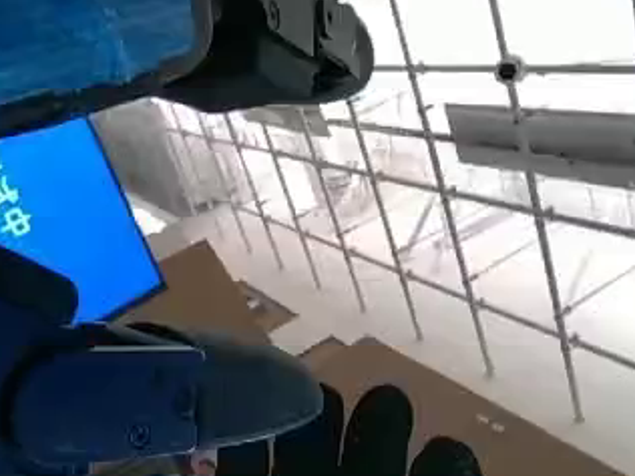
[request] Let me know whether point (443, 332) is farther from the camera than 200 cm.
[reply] yes
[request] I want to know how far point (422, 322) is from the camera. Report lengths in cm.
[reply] ~440 cm
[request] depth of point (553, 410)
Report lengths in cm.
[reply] ~358 cm
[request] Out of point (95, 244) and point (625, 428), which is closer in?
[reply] point (95, 244)
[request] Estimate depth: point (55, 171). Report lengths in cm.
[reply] ~116 cm
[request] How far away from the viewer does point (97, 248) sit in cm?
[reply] ~122 cm
